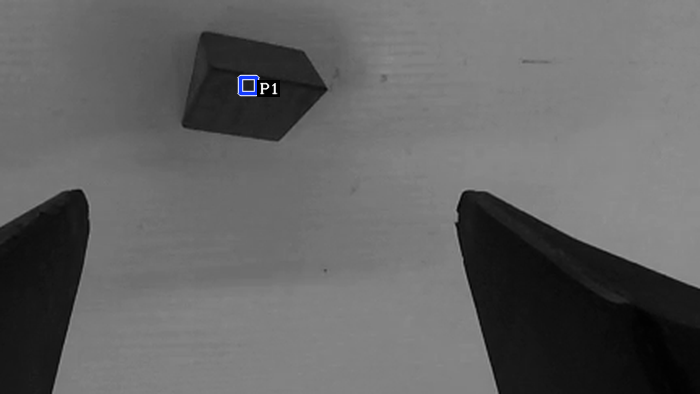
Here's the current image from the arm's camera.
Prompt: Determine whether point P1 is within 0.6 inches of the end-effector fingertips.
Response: No.

